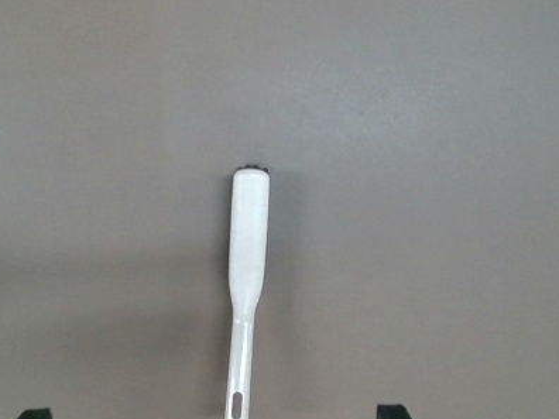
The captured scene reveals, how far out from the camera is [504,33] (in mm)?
620

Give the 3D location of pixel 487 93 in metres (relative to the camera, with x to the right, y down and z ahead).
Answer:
(0.232, -0.130, 0.624)

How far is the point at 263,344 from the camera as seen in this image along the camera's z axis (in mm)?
638

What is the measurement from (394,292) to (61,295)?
1.276ft

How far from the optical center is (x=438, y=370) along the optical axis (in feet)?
2.117

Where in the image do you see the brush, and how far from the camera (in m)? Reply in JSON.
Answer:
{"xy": [249, 244], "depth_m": 0.582}

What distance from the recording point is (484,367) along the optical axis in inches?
25.46

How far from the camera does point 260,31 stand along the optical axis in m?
0.612

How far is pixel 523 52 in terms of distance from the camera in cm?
62.3

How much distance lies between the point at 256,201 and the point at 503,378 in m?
0.361

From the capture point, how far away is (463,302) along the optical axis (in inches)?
25.21

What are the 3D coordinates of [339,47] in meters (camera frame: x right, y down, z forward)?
(0.066, -0.181, 0.616)

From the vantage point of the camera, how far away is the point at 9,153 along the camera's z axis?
61.4 cm

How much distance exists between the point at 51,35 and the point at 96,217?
0.212m

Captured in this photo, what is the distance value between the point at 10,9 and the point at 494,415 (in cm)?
73.2
